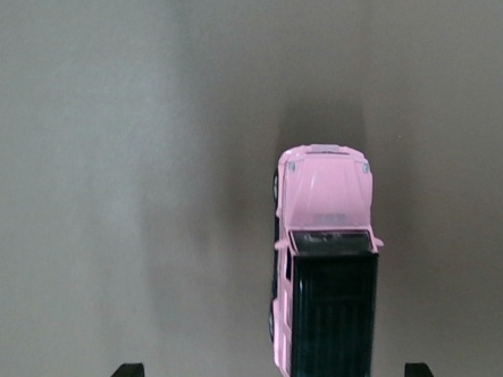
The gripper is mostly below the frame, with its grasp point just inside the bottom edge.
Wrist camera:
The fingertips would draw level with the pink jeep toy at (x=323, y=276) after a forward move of 46 mm.
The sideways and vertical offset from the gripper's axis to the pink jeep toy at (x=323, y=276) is 20 mm to the right and 25 mm up.
